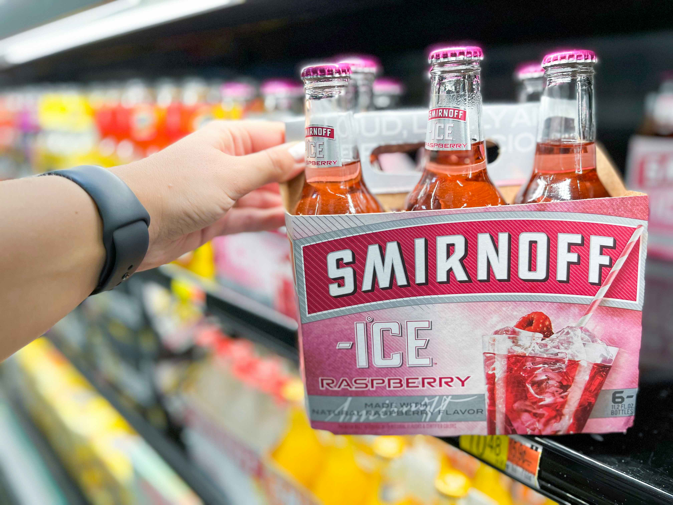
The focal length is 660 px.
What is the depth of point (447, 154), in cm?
37.0
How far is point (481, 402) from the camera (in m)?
0.371
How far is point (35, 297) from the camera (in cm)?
36.1
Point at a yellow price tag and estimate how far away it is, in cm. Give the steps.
Position in the image: (487, 448)
Opposite edges: (459, 439), (507, 454)
Span in the image = √((507 - 459)² + (454 - 439)²) = 50 px
True span ≈ 2.9 cm
Depth = focal length · true span / span in the image = 660 · 2.9 / 50 = 38.3 cm
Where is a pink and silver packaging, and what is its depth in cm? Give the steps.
Position in the image: (472, 304)
Opposite edges: (299, 301), (641, 304)
Span in the image = √((641 - 299)² + (304 - 301)²) = 342 px
True span ≈ 18.6 cm
Depth = focal length · true span / span in the image = 660 · 18.6 / 342 = 35.9 cm
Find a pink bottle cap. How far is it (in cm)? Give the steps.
Position in the image: (569, 57)
Opposite edges: (542, 60), (595, 54)
Span in the image = √((595 - 542)² + (60 - 54)²) = 53 px
True span ≈ 2.8 cm
Depth = focal length · true span / span in the image = 660 · 2.8 / 53 = 34.9 cm
